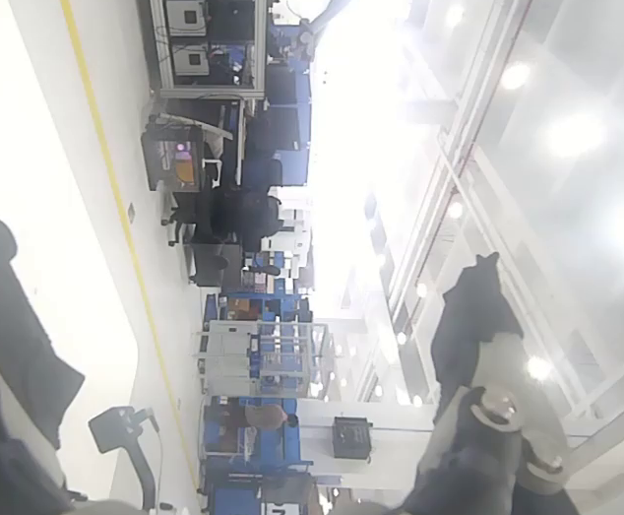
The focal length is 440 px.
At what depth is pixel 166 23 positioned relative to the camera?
280.3 centimetres

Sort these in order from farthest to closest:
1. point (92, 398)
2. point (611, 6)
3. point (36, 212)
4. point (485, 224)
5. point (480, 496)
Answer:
1. point (485, 224)
2. point (611, 6)
3. point (92, 398)
4. point (36, 212)
5. point (480, 496)

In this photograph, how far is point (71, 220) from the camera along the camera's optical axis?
1.847ft

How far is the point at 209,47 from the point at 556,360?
15.787ft

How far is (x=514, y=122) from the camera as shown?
5.45m

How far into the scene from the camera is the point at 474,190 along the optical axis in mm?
6141

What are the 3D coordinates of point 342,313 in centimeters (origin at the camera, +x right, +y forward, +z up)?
(40.2, 723.9, -90.4)

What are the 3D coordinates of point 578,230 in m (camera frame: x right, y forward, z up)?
(2.510, 4.725, 0.263)

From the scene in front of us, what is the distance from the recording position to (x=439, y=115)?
20.509ft

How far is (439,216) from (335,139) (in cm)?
192.5

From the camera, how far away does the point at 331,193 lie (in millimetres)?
6496

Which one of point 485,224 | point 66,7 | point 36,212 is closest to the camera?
point 36,212

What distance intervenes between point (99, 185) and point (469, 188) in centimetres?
509.3

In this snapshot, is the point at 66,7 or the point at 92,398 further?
the point at 66,7

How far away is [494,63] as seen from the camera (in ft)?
17.97

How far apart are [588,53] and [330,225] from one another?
348.5 cm

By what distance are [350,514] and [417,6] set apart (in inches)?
295.36

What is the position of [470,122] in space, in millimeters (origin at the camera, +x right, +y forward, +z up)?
(1939, 5944, 1721)

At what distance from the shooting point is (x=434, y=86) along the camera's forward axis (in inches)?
250.71

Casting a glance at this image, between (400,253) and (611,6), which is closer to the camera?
(611,6)

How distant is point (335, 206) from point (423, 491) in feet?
21.70

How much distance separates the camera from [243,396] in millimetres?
5990

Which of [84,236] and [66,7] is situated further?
[66,7]
